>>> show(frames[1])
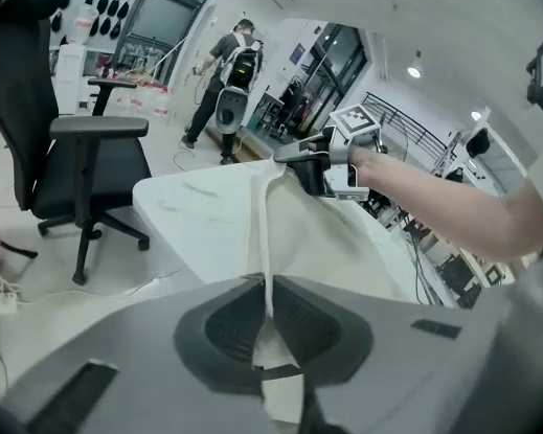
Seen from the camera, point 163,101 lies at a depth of 151 centimeters.
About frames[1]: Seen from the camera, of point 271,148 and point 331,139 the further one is point 271,148.
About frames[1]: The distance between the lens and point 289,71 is 265 centimeters.
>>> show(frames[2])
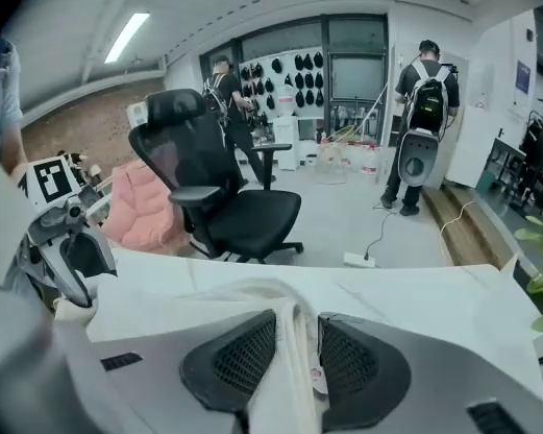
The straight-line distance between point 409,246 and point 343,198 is 88 centimeters.
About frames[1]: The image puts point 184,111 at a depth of 183 centimeters.
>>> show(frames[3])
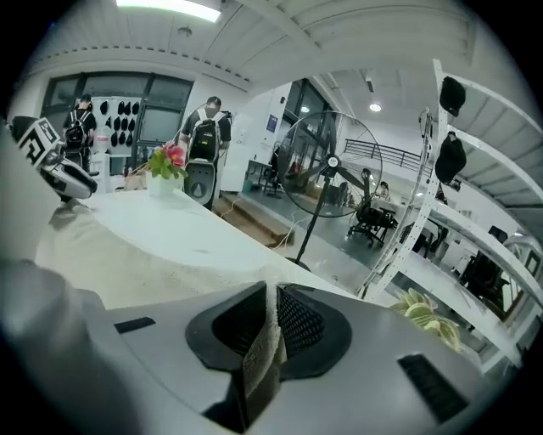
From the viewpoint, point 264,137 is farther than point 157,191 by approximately 281 centimeters.
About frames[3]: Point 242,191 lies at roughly 288 centimeters from the camera.
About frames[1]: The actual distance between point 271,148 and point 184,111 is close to 150 centimeters.
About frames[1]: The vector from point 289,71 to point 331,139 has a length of 396 centimeters.
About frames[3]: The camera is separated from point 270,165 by 323 centimeters.
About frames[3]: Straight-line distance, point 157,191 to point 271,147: 368 centimeters.
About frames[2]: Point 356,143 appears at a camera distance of 195 centimeters.
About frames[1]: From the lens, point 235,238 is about 18 centimeters away.
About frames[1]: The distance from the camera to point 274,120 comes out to 340 centimeters.
